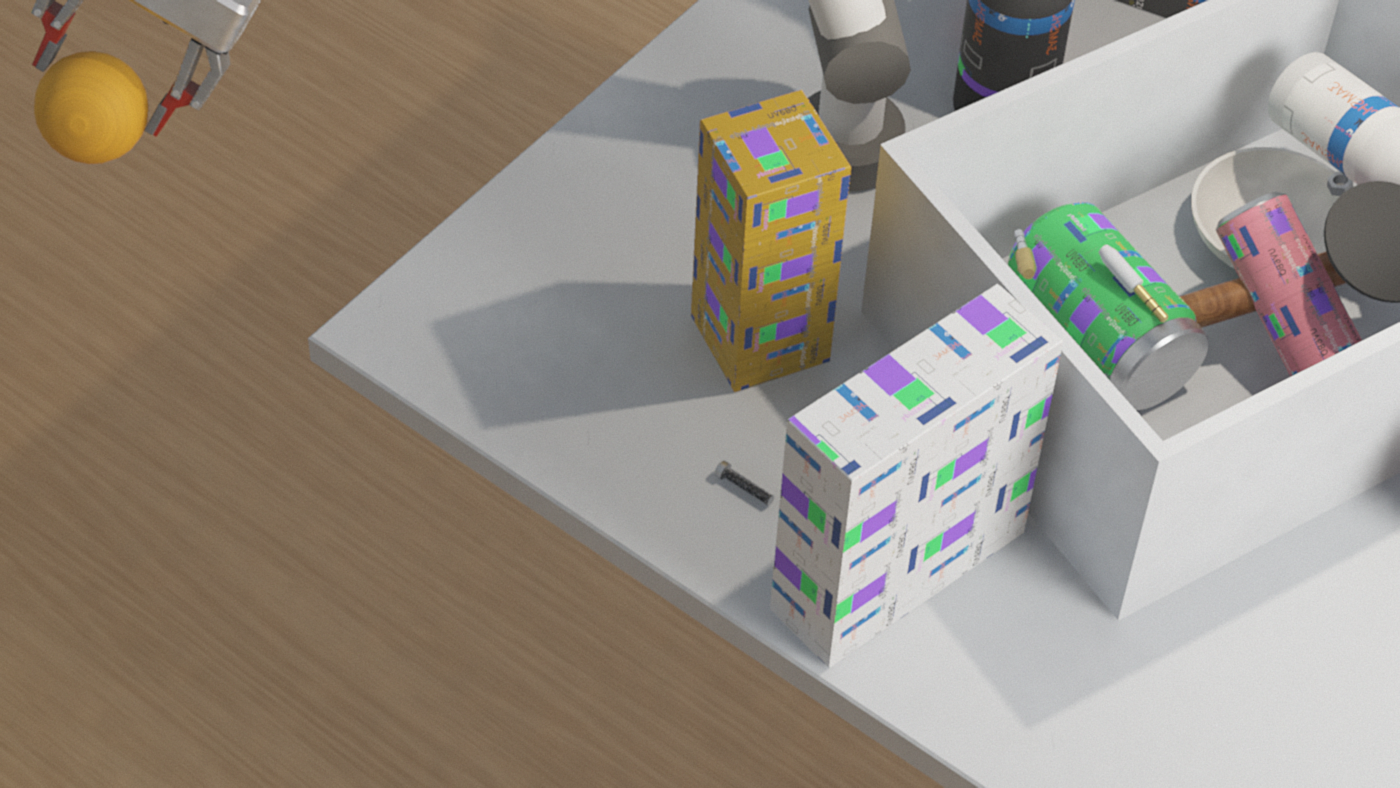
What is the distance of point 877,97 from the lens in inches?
79.82

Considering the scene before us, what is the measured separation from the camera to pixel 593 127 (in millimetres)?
2128

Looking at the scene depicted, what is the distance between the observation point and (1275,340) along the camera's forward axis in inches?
76.89

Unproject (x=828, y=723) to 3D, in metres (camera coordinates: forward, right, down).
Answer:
(2.850, 0.126, 0.324)

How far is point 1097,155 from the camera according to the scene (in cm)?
202.9

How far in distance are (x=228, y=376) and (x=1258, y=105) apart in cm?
135.8

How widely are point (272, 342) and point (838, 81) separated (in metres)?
1.257

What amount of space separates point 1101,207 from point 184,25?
0.659 metres

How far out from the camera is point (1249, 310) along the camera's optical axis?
1.966 m

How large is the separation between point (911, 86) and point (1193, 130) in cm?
21.8

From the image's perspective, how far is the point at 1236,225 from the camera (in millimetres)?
1949

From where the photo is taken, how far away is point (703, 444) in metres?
1.949

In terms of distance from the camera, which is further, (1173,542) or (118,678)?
(118,678)

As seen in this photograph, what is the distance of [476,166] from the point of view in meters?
3.295

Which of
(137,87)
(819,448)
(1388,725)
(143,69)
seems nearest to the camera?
(819,448)

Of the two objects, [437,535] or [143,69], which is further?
[143,69]

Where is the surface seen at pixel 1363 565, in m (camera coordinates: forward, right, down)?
(1.905, 0.436, 0.113)
